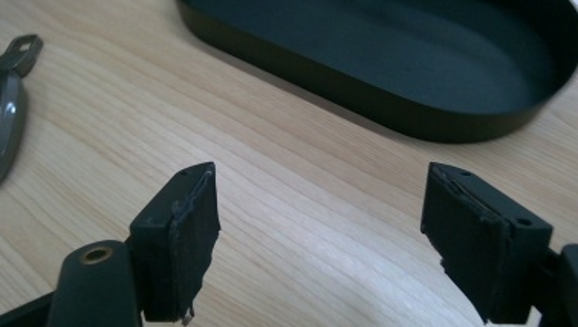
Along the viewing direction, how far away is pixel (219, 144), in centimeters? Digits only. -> 20.5
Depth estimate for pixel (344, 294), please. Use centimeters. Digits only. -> 15.8
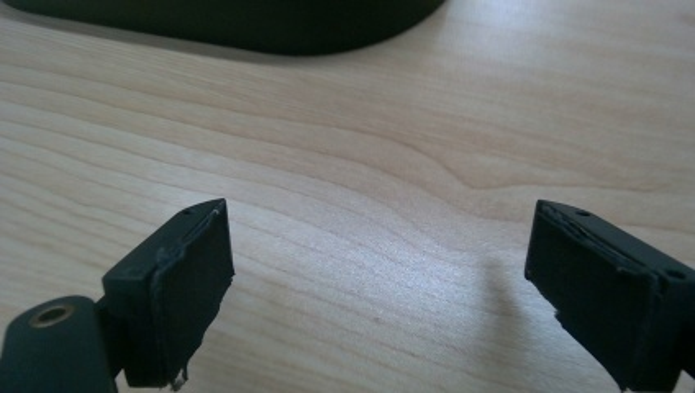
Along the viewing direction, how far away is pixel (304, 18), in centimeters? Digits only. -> 14.6
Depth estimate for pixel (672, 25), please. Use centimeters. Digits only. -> 15.2
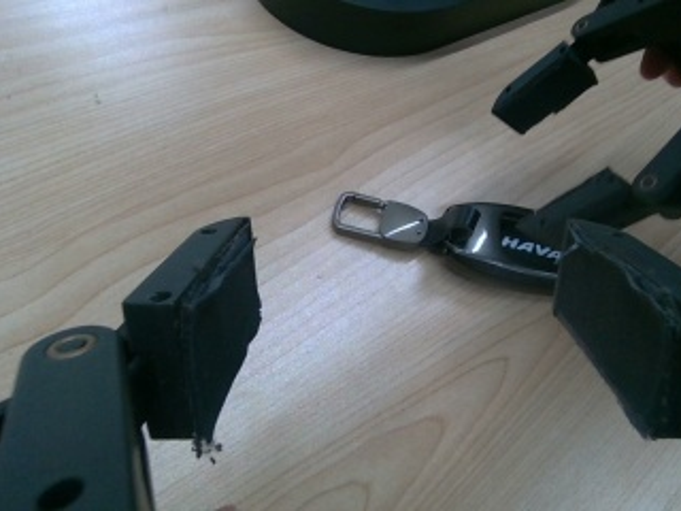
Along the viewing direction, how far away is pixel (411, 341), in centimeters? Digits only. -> 18.8
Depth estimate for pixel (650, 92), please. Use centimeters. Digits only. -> 29.9
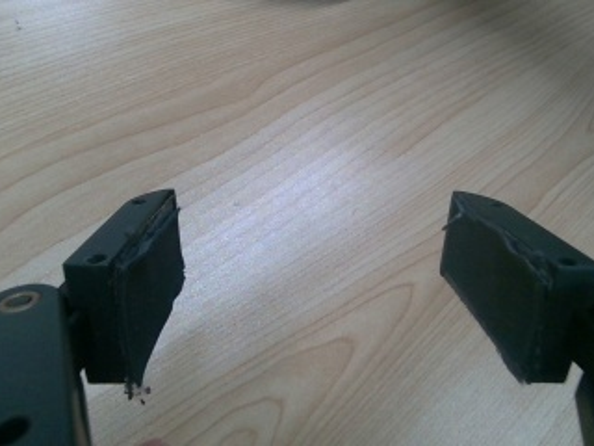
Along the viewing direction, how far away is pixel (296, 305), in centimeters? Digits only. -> 16.3
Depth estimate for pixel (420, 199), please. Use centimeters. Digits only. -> 20.3
